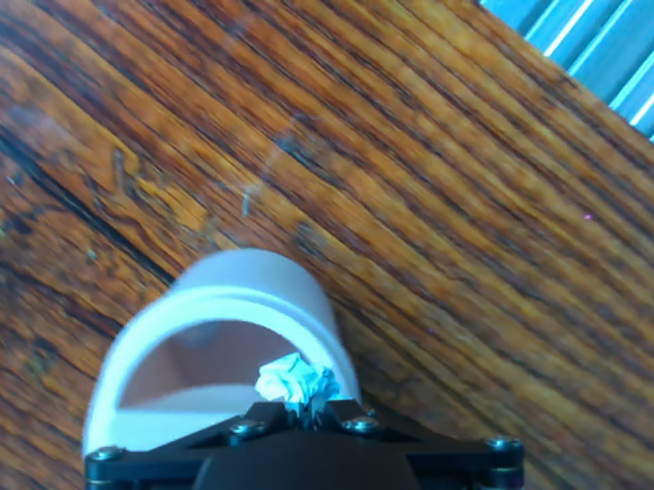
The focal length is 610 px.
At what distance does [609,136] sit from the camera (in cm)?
43.9

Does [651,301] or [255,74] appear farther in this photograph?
[651,301]

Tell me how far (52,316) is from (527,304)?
0.350 m

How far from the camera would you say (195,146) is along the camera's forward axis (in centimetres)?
43.0

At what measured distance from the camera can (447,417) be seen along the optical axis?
1.556ft

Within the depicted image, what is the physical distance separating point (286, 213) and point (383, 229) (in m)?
0.071

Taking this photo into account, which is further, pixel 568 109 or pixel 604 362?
pixel 604 362

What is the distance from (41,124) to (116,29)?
0.084m

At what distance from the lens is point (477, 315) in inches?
18.12

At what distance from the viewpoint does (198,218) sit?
439 millimetres

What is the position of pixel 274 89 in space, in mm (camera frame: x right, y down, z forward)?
(-36, -108, 425)

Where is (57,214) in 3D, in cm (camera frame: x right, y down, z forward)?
(-19.1, -2.2, 43.5)

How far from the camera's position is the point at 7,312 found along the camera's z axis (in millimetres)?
447

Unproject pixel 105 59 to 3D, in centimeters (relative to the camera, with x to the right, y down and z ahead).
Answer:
(-15.1, -12.7, 41.7)

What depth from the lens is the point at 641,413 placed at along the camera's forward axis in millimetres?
480

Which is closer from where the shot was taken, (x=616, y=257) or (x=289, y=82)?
(x=289, y=82)

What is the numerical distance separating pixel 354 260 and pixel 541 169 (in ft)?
0.485

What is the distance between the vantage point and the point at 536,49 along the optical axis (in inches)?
16.81

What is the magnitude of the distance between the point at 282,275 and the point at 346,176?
0.100 metres

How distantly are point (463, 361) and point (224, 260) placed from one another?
0.198 metres

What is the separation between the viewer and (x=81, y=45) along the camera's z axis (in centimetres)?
41.5
